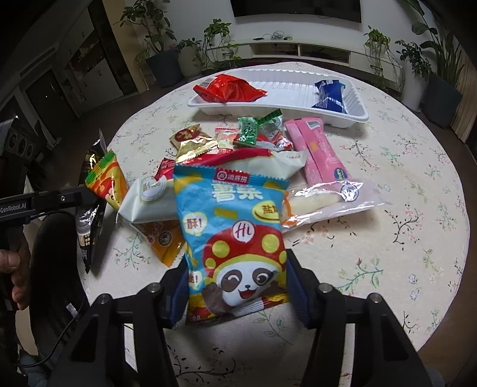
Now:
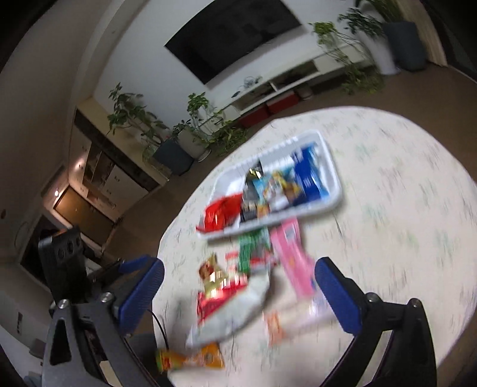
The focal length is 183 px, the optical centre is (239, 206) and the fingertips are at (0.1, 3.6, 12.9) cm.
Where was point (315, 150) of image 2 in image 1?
[343, 89]
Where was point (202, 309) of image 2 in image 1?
[164, 174]
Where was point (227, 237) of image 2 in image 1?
[222, 115]
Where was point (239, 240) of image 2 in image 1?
[241, 119]
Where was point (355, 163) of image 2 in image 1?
[377, 118]
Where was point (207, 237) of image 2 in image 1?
[200, 106]
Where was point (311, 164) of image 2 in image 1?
[339, 91]
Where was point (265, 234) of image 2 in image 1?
[278, 119]
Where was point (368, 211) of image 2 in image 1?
[386, 152]
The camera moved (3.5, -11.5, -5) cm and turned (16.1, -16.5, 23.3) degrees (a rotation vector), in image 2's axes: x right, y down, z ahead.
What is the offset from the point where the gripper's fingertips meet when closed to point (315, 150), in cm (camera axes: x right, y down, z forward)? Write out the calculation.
Match in image 1: (343, 89)
Lens distortion: too large to triangulate
Depth by eye ≈ 28.6 cm
Right of the camera ≈ 13.1 cm
Down from the camera ≈ -9.7 cm
Offset = (right, down, depth) − fingertips = (13.1, -9.7, 28.6) − (0.1, 3.6, 12.9) = (13.0, -13.3, 15.7) cm
Between the fingers? no
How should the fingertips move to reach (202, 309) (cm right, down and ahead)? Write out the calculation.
Match in image 1: (164, 174)
Lens distortion: too large to triangulate
Depth by eye ≈ 24.1 cm
Right of the camera ≈ -5.6 cm
Down from the camera ≈ 15.6 cm
Offset = (right, down, depth) − fingertips = (-5.6, 15.6, 24.1) − (0.1, 3.6, 12.9) = (-5.7, 12.0, 11.2) cm
Between the fingers? no
